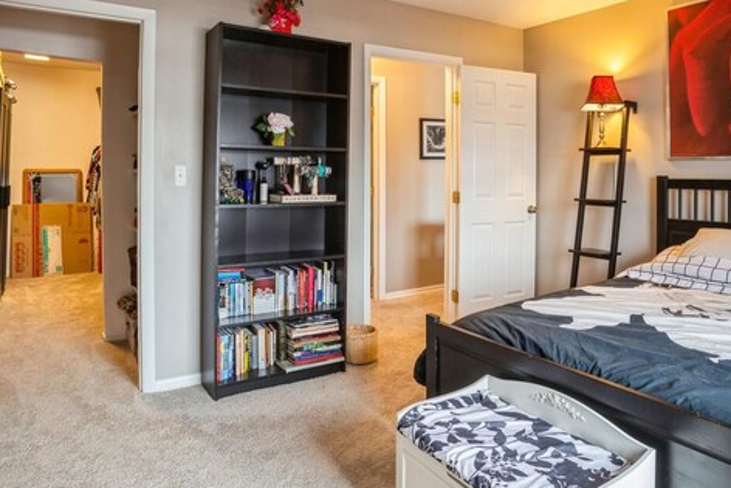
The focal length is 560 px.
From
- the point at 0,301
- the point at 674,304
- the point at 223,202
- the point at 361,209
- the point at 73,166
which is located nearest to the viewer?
the point at 674,304

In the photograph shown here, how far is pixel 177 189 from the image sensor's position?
10.3 feet

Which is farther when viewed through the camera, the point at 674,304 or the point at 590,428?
the point at 674,304

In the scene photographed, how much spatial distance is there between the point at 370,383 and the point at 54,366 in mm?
2009

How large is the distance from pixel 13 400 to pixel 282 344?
1.44m

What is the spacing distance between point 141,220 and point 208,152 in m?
0.51

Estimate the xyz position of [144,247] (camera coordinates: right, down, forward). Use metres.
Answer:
(-1.20, 0.01, 3.08)

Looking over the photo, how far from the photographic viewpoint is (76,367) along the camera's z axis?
3.56m

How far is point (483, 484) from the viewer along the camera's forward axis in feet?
4.82

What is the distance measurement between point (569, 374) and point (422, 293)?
13.1 feet

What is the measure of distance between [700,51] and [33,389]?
440 cm

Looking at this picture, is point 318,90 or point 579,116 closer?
point 318,90

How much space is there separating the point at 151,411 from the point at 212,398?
312mm

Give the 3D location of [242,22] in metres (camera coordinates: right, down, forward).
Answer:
(-0.72, -1.31, 3.26)

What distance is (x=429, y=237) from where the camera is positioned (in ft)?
19.0

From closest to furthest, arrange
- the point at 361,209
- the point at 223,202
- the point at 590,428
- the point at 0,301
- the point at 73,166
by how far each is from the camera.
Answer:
the point at 590,428 → the point at 223,202 → the point at 361,209 → the point at 0,301 → the point at 73,166

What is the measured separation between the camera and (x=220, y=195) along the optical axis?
313cm

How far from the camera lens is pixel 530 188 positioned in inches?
176

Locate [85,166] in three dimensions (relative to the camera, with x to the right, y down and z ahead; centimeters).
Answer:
(-356, -99, 714)

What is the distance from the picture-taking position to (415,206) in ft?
18.5

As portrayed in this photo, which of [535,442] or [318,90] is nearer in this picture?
[535,442]

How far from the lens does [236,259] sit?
328cm

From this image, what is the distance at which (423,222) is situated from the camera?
572 cm
